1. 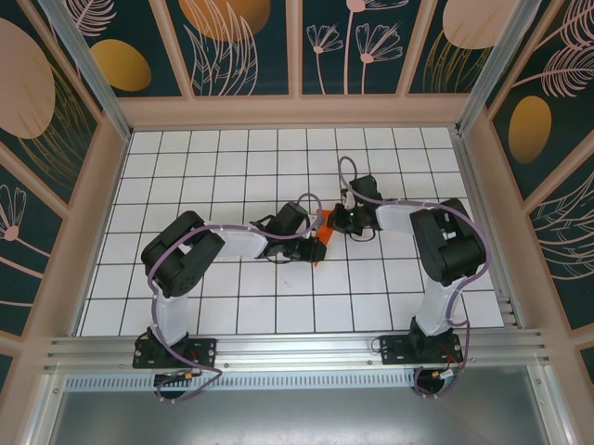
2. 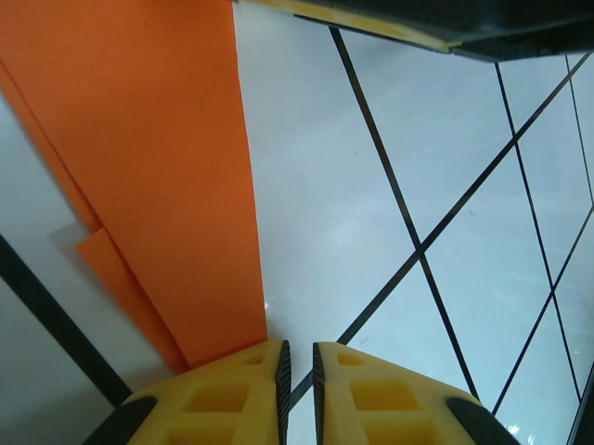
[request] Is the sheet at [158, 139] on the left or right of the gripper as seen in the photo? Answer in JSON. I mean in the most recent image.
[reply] {"result": "left"}
